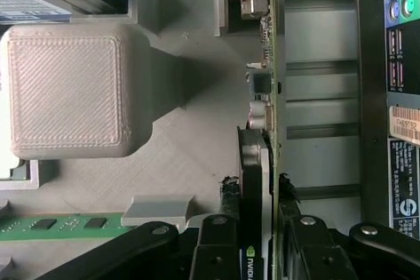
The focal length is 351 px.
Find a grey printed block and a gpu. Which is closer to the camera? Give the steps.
Grey printed block: pixel (69, 89), depth ≈ 7.2 cm
Gpu: pixel (265, 138), depth ≈ 14.9 cm
Depths: 7.2 < 14.9
Answer: grey printed block
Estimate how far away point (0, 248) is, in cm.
21.3
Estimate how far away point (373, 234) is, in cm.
9.8
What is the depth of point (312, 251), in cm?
8.8
